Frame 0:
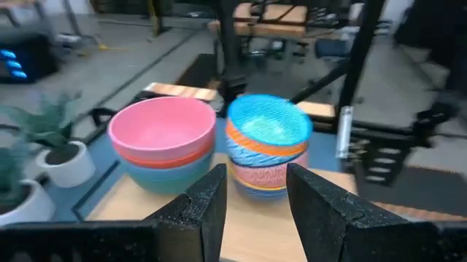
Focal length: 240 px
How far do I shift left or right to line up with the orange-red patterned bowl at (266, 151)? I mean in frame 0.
Right by 1.2 inches

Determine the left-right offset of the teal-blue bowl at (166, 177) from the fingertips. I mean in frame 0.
Left by 4.2 inches

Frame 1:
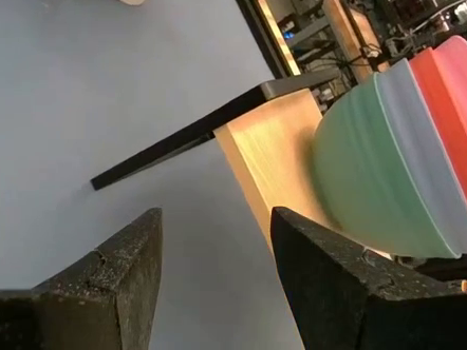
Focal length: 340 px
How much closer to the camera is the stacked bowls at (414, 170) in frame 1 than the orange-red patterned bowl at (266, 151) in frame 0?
3.8 inches

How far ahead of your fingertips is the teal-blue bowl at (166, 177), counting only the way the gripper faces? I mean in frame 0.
7.4 inches

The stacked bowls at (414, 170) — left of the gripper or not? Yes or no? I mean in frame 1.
No

